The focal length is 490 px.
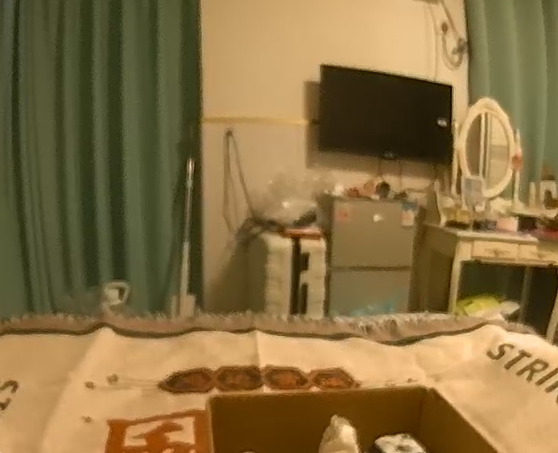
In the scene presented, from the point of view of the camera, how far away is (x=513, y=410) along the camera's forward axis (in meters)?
0.496

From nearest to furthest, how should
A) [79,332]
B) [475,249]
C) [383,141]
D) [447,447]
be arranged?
[447,447]
[79,332]
[475,249]
[383,141]

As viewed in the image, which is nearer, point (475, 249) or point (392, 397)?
point (392, 397)

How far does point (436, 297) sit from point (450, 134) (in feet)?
2.757

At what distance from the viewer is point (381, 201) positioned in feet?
6.772

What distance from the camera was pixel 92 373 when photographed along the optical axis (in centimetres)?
57.8

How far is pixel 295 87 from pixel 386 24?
62.0 centimetres

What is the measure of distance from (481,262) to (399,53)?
1111 mm

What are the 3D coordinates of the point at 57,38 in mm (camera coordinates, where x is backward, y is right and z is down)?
(-2089, -1024, -972)

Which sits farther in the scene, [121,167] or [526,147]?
[526,147]

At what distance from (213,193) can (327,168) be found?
56.0cm

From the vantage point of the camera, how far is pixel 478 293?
2341 millimetres

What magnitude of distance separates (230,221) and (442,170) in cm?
113.3

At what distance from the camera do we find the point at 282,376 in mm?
607

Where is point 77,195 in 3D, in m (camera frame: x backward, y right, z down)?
(-2.193, -0.953, -0.174)

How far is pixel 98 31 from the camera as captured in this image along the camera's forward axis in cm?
212.6

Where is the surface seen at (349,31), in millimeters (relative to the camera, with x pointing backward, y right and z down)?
(-2304, 377, -987)

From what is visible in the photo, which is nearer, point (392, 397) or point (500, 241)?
point (392, 397)

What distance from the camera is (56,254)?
7.179 feet

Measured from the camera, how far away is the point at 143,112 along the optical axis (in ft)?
7.310

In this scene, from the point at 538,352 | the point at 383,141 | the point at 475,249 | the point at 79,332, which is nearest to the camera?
the point at 538,352

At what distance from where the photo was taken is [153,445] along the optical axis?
17.55 inches

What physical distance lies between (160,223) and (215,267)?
1.119 ft
